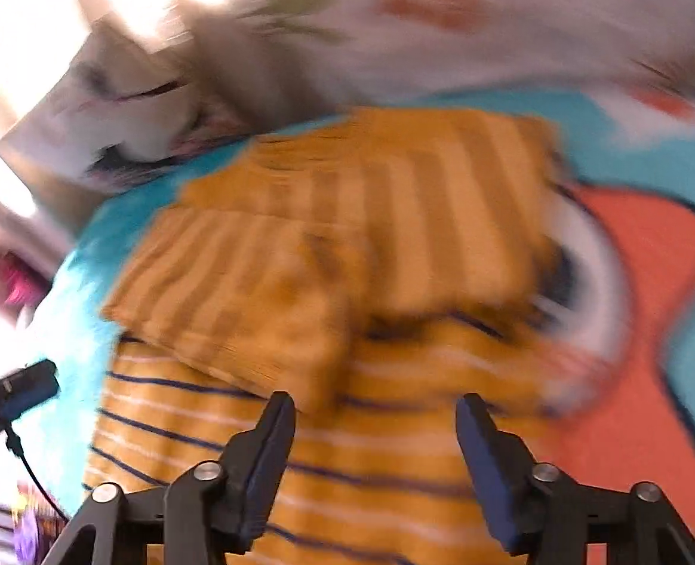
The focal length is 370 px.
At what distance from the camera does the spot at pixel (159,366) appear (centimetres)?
Around 27.8 cm.

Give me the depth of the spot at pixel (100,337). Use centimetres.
Roughly 35.5 cm from the viewpoint.

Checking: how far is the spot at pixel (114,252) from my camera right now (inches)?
About 17.7 in from the camera.

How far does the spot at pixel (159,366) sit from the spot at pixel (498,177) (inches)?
About 11.6 in, straight-line.

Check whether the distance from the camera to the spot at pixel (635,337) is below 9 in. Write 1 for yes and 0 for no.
1

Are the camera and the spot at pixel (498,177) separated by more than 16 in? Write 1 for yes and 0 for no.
0

